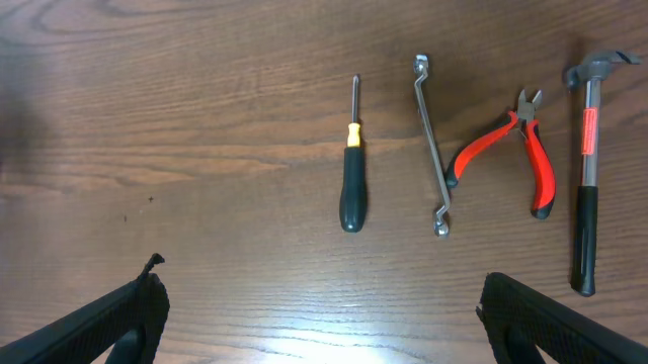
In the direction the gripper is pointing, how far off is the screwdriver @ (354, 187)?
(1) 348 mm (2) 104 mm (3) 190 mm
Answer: 3
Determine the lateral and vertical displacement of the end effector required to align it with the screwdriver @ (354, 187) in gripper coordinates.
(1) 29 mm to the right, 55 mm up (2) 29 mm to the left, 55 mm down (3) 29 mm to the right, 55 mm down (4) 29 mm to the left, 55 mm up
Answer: 3
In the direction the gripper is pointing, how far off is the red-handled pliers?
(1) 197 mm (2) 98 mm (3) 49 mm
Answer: 1
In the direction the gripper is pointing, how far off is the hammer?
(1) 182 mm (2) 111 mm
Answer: 1
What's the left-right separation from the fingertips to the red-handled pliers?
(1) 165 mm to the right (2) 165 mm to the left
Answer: 1
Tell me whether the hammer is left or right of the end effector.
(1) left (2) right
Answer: 2
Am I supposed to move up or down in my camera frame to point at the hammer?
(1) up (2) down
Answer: 1
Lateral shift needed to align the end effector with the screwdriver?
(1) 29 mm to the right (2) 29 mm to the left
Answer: 1
